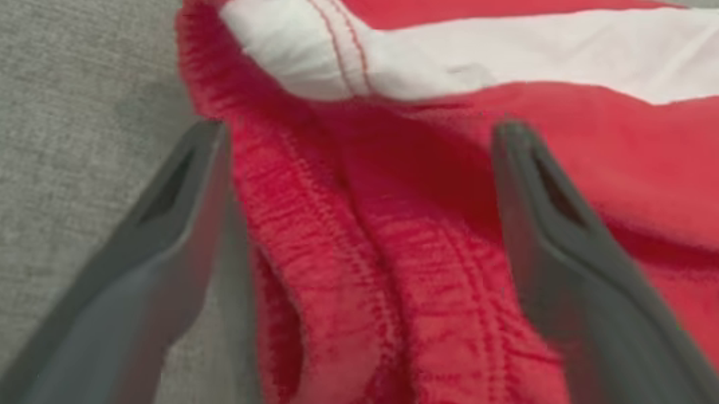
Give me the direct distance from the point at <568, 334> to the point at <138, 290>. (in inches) 1.9 inches
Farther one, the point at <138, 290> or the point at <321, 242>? the point at <321, 242>
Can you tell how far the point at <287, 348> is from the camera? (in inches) 5.1 inches
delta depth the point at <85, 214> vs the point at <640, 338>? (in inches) 2.3 inches
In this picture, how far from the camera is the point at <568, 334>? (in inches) 3.2 inches
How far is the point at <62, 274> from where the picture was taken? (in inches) 4.9 inches
